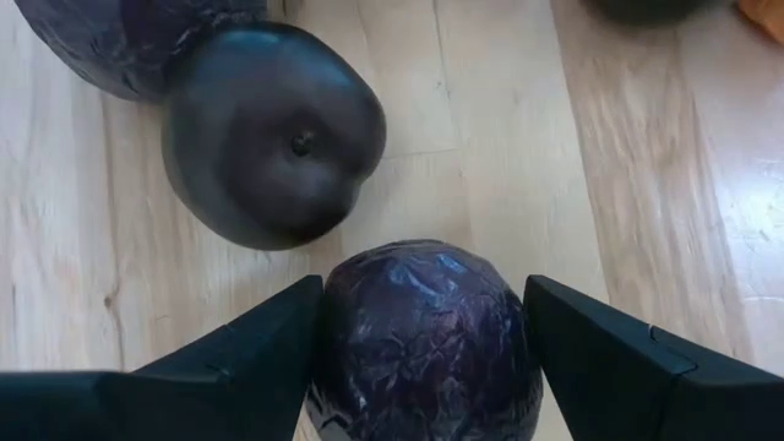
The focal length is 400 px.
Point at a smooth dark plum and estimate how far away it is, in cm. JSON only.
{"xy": [271, 132], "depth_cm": 8.7}
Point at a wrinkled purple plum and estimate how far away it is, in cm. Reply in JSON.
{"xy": [426, 337], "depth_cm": 8.2}
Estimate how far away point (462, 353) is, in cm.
8.2
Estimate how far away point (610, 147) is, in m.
0.137
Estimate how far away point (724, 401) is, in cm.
5.0
